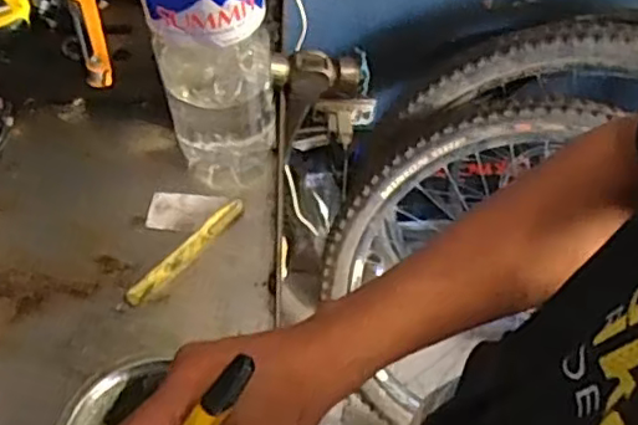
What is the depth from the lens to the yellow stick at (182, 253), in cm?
61.8
